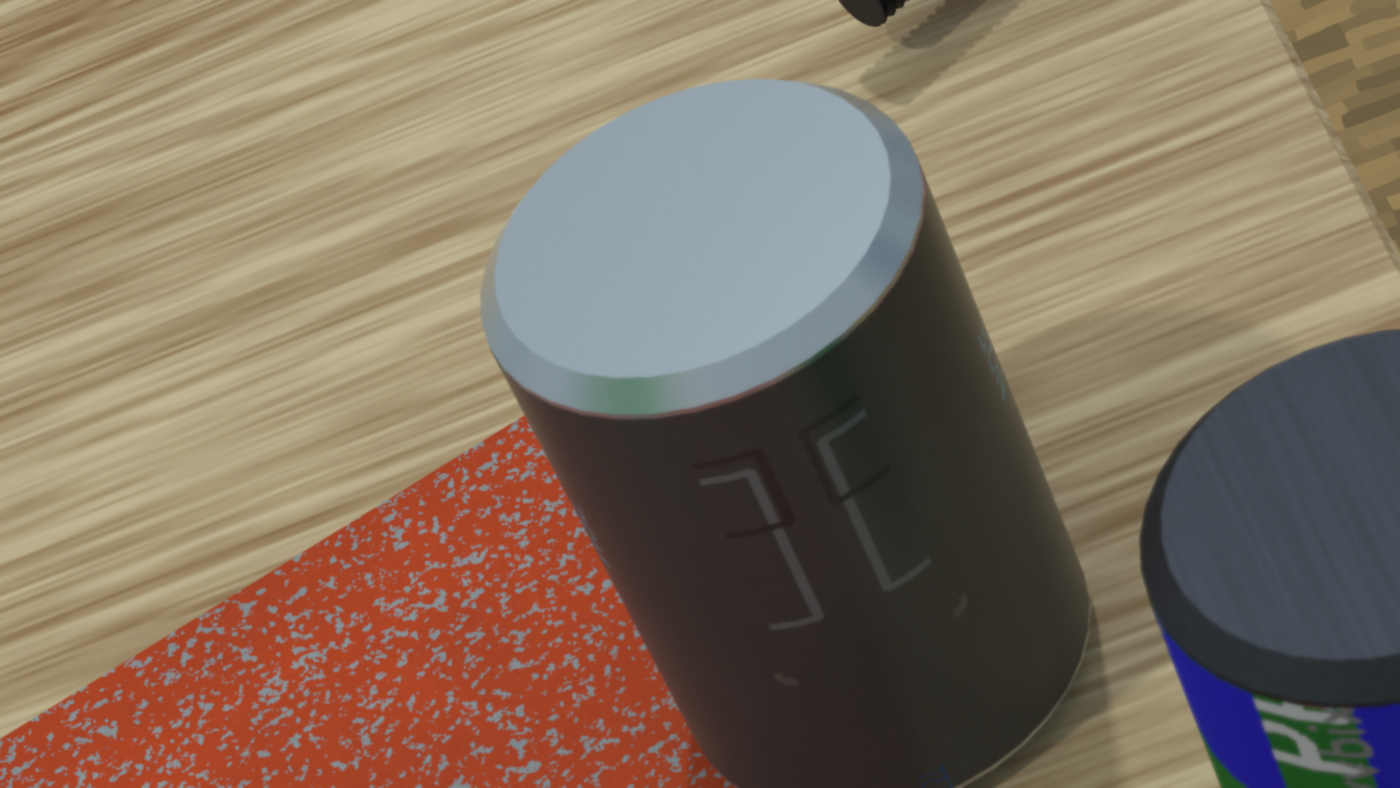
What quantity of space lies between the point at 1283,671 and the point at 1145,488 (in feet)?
0.65

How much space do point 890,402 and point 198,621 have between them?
201 millimetres

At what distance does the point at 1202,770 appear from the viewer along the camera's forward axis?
659 millimetres

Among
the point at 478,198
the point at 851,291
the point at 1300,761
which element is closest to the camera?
the point at 1300,761

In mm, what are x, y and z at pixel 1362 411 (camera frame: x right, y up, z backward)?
(89, -2, -534)

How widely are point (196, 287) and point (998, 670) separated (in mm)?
247

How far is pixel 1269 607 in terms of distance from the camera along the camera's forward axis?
515 millimetres

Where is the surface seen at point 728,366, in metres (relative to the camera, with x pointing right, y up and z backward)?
(0.004, 0.004, -0.600)

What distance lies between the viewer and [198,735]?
2.437 ft

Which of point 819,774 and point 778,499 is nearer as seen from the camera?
point 778,499

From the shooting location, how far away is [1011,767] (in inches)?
26.50

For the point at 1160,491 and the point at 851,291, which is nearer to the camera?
the point at 1160,491

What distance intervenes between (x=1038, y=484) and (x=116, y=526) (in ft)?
0.71

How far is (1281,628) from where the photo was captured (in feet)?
1.68

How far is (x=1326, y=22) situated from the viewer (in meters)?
1.75

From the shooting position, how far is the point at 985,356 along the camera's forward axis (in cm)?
64.1

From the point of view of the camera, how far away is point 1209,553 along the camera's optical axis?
52.5 cm

